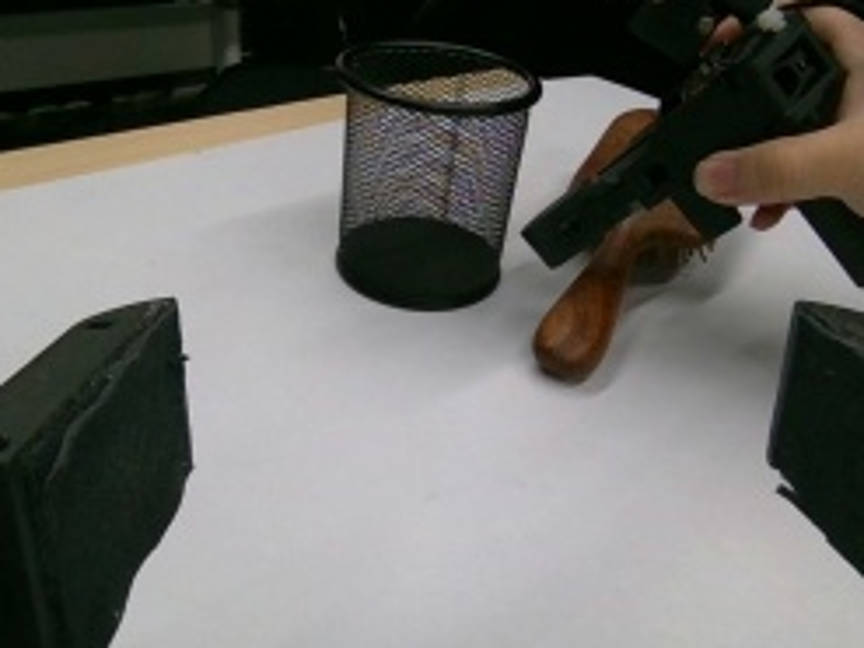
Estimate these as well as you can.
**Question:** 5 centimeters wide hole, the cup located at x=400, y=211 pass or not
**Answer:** No

